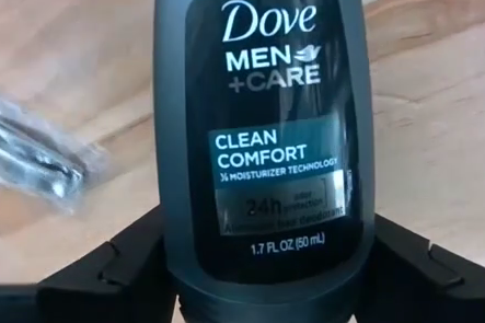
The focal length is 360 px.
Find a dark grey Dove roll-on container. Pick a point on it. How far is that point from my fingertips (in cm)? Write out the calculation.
Where the fingertips would meet: at (255, 214), depth ~ 11.0 cm
Dark grey Dove roll-on container: at (265, 117), depth ~ 6.1 cm
Forward = object depth - fingertip depth = 6.1 - 11.0 = -4.9 cm
Right of the fingertips ~ -0.3 cm
Down from the fingertips ~ -2.5 cm
Distance = sqrt(forward**2 + right**2 + down**2) = sqrt((-4.9)**2 + (-0.3)**2 + (-2.5)**2) = 5.5 cm
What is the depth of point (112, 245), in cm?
7.1
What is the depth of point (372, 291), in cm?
7.5
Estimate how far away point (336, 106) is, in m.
0.06
